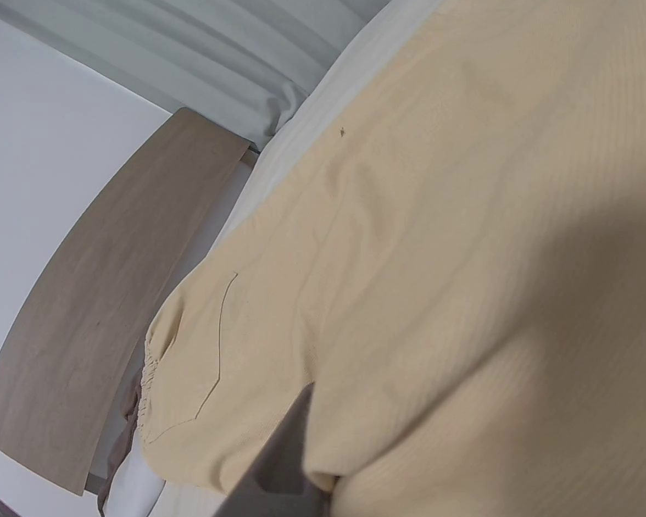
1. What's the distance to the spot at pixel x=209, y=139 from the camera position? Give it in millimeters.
approximately 1196 mm
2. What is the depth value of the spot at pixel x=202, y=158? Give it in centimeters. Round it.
approximately 115 cm
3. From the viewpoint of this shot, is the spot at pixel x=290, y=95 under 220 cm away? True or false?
true
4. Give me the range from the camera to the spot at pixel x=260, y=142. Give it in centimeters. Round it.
approximately 124 cm
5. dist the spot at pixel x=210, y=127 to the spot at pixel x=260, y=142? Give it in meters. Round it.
approximately 0.26 m
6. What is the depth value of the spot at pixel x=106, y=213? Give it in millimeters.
approximately 877 mm
